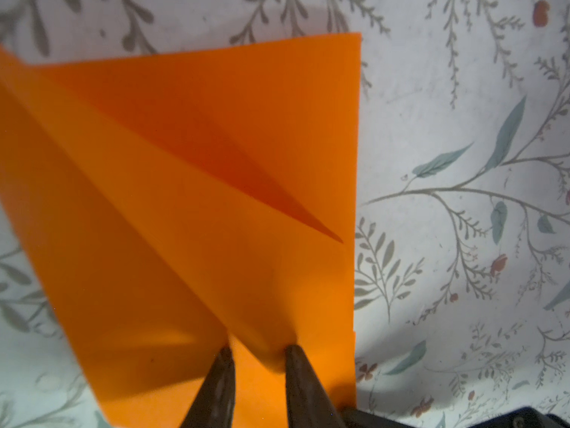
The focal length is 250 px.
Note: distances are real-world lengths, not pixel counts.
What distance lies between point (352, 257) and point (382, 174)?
3.1 cm

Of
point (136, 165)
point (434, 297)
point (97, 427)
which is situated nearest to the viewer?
point (136, 165)

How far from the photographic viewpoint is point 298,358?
0.275ft

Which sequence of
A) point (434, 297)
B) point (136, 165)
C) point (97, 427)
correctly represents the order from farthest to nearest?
point (434, 297), point (97, 427), point (136, 165)

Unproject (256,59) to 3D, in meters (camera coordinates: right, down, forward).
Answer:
(-0.008, -0.038, 0.066)

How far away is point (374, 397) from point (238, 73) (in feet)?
0.529

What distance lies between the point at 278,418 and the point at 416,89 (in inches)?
5.40

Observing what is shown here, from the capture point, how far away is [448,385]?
171 millimetres

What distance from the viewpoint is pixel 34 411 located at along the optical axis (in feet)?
0.237

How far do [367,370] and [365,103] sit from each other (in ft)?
0.388

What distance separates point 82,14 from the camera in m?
0.050

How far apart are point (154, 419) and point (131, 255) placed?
0.064m

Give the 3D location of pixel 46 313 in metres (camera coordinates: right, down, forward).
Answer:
(-0.067, 0.026, 0.065)

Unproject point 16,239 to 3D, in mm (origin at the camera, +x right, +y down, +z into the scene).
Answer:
(-67, 6, 57)

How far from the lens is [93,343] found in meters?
0.072

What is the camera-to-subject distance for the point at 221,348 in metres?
0.088

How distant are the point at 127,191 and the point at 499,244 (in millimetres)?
169

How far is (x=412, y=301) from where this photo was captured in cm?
12.7

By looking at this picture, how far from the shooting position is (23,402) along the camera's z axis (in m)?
0.070

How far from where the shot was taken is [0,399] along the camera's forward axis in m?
0.067

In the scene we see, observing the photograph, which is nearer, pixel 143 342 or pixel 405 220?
pixel 143 342

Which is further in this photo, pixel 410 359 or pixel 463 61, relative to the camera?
pixel 410 359

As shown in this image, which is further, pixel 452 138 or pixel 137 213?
pixel 452 138
